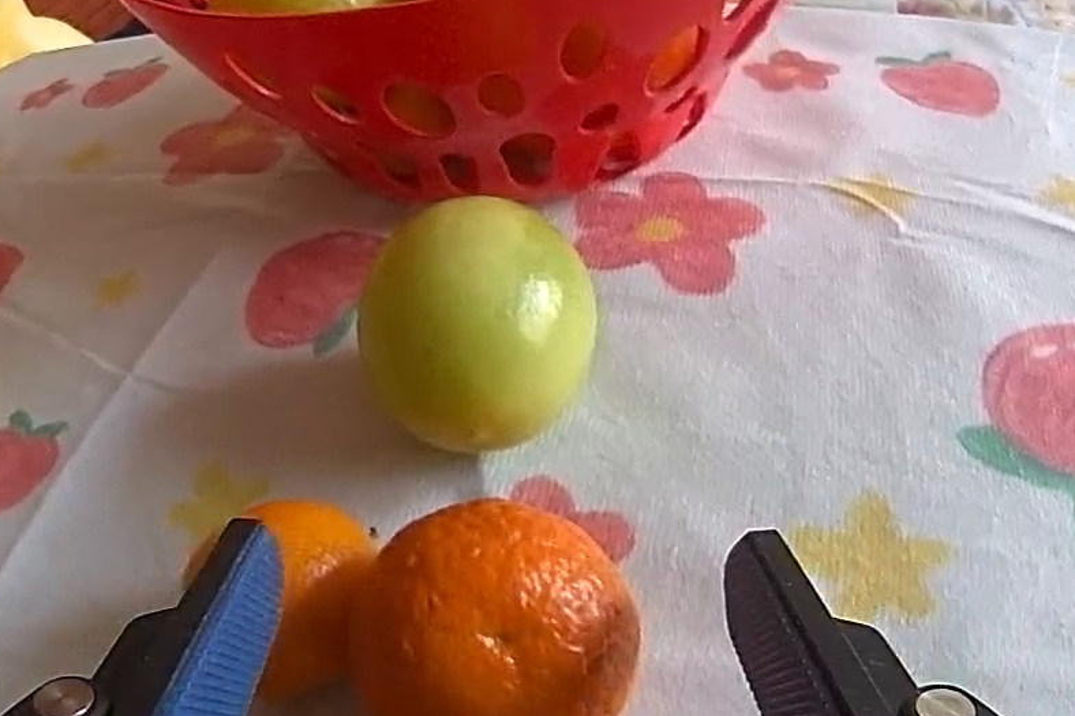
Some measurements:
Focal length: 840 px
The way the green fruit at (475,307) must go, vertically in the frame, to land at the red basket at (543,86) is up.
toward the red basket at (543,86), the camera-relative depth direction for the small orange at (491,621): farther
The move from the green fruit at (475,307) to the small orange at (491,621) in camera left/right, up/down and forward/back is 0.4 cm to the right, 4.6 cm down and 4.5 cm back.
